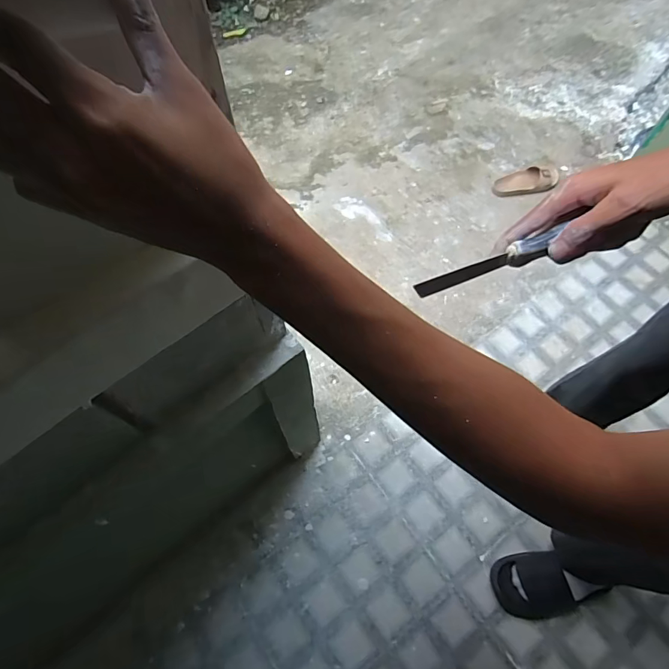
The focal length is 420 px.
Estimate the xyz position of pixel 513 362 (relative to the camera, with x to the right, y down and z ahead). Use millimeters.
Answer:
(504, 78, 1184)

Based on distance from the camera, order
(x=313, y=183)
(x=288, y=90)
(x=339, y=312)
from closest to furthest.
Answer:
(x=339, y=312), (x=313, y=183), (x=288, y=90)

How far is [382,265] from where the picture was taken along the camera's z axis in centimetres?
136.5

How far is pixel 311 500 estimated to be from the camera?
3.309ft

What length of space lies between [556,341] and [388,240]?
0.60 m

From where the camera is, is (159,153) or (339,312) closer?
(159,153)

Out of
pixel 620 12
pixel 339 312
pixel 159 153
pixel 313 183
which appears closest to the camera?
pixel 159 153

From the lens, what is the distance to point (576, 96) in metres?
1.74

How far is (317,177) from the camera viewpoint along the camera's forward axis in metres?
1.54

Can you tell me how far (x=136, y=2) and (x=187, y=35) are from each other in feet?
0.20

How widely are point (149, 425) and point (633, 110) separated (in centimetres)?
214.9

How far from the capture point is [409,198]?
4.905ft

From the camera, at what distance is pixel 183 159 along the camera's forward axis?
188 millimetres

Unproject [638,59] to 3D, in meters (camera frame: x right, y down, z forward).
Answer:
(1.332, -1.208, 1.846)

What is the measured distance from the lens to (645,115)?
1715 mm

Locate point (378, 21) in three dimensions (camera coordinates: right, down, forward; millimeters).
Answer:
(210, -1493, 2009)

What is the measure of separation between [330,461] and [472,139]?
4.375 ft

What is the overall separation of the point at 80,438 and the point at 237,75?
1806mm

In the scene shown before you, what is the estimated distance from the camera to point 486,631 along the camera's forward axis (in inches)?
35.03

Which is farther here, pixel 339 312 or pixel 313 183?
pixel 313 183

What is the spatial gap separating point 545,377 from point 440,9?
1930 mm

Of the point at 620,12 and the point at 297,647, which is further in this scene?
the point at 620,12

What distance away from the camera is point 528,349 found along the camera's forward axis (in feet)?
3.91
